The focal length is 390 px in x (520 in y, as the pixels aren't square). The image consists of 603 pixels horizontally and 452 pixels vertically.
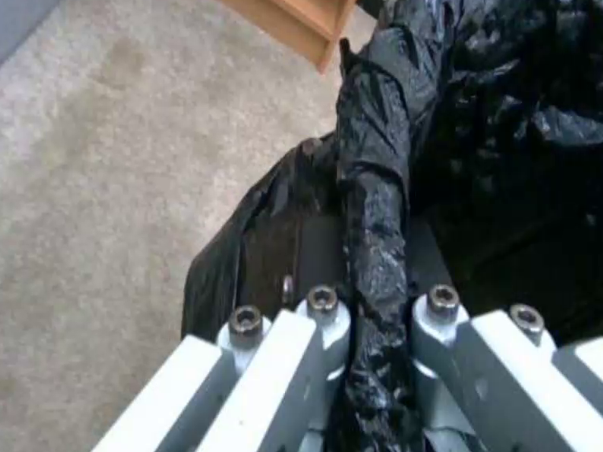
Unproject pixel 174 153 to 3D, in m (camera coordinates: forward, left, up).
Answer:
(0.522, 0.168, 0.072)

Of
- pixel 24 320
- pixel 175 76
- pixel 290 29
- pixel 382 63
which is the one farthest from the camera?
pixel 290 29

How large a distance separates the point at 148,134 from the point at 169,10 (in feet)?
0.74

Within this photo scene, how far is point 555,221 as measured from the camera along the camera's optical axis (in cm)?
20.4

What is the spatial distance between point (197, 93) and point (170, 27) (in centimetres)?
11.4

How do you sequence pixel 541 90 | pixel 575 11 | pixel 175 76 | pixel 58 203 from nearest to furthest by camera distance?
pixel 575 11, pixel 541 90, pixel 58 203, pixel 175 76

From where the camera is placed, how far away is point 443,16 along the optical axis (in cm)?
13.9

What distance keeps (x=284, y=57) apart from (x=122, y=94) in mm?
318

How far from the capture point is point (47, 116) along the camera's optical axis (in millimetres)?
467

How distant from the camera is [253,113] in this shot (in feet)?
2.06

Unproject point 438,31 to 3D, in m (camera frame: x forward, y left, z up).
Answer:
(0.136, -0.050, 0.053)

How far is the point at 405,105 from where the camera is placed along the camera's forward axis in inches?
4.71

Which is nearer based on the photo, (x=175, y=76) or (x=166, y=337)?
(x=166, y=337)

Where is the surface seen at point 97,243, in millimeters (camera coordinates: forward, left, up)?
(424, 218, -14)

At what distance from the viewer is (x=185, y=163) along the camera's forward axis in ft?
1.72

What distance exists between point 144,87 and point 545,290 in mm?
523

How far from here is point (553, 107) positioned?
179 mm

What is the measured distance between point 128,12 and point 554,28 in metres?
0.61

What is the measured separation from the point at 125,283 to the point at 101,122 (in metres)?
0.18

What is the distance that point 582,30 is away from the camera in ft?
0.52

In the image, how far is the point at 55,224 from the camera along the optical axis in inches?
16.31

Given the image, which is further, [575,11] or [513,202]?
[513,202]

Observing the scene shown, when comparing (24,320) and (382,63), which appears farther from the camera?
(24,320)
